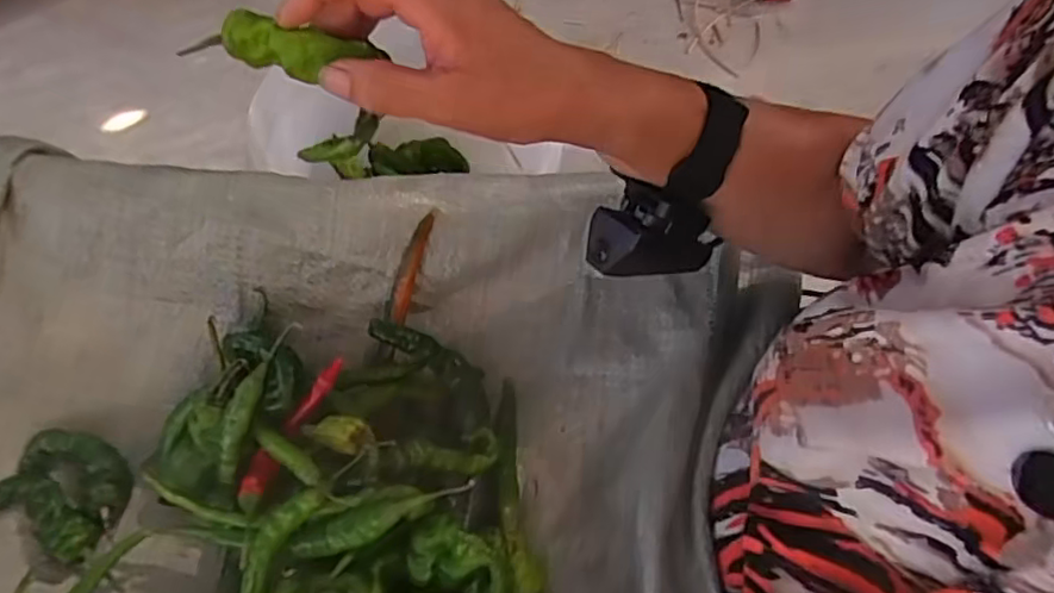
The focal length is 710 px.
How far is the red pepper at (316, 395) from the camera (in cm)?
37.8
